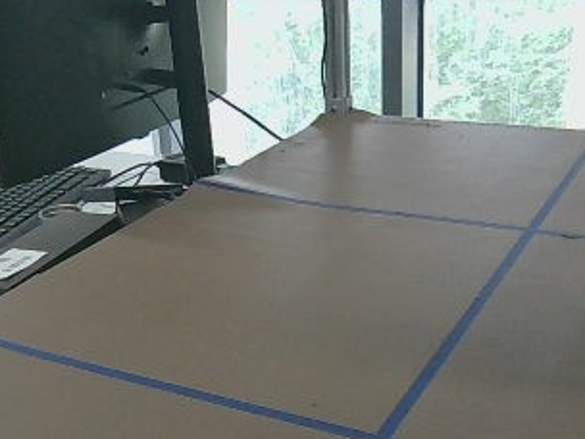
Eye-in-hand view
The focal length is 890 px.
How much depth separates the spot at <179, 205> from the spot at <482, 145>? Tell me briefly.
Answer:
161 mm behind.
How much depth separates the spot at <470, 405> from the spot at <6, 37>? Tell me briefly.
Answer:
328 mm behind.
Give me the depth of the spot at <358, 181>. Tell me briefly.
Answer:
1053 mm, roughly.
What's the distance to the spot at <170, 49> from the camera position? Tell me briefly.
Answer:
I'd say 1149 mm.
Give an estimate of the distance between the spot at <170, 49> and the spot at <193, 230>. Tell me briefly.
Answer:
Roughly 320 mm.
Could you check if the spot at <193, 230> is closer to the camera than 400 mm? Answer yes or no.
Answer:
No
